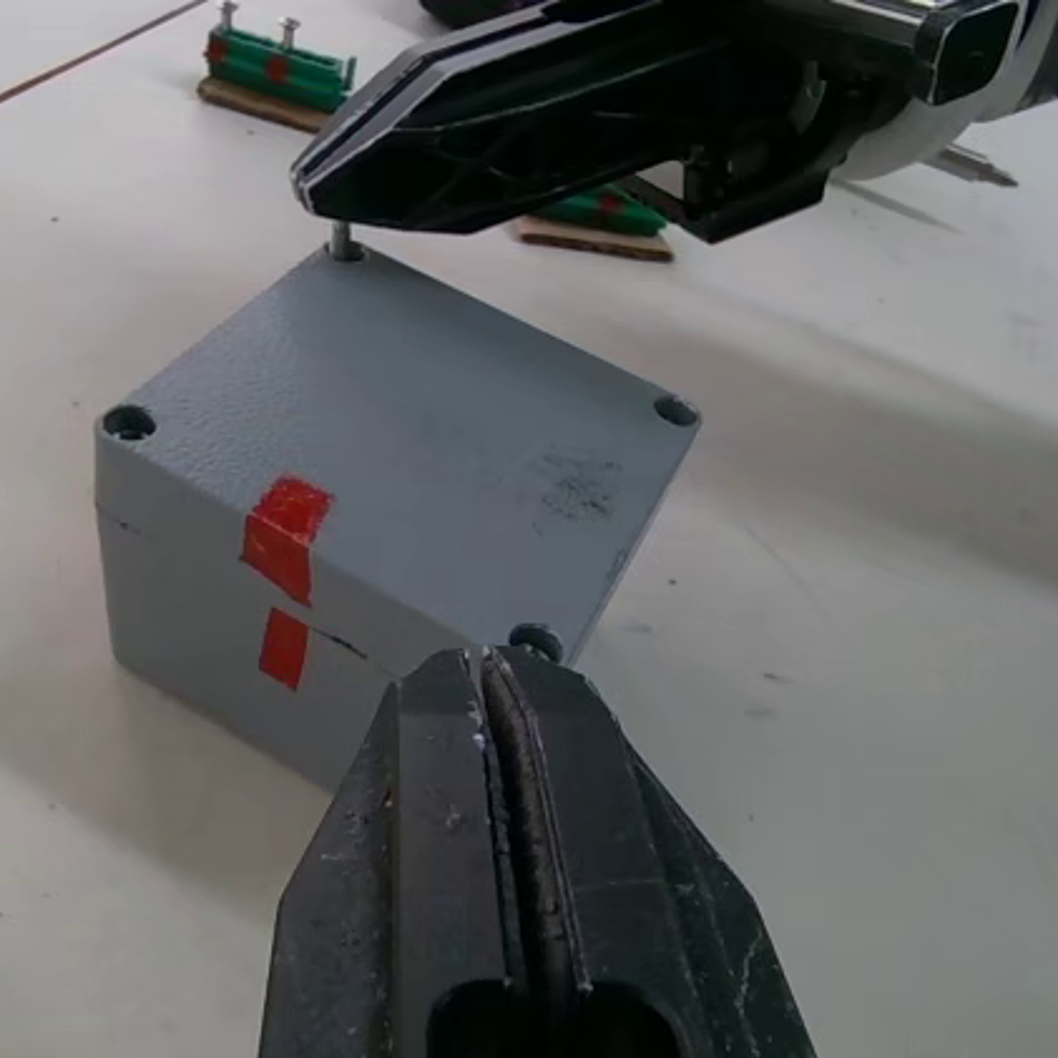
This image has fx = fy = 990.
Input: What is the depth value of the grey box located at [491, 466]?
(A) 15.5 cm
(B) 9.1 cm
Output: A
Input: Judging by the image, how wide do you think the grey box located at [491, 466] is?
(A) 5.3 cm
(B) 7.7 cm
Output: B
